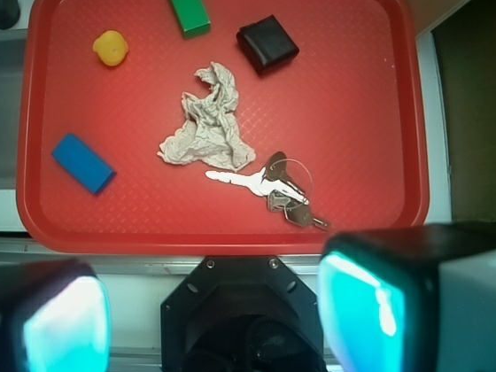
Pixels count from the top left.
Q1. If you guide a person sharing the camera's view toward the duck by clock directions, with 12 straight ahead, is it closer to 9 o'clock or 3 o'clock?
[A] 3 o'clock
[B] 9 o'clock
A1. [B]

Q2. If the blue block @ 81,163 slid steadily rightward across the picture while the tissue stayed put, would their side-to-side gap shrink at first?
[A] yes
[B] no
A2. [A]

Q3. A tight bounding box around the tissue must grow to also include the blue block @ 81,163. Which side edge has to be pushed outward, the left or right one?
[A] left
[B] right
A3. [A]

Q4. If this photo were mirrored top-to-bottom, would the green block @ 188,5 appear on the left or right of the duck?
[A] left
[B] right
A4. [B]

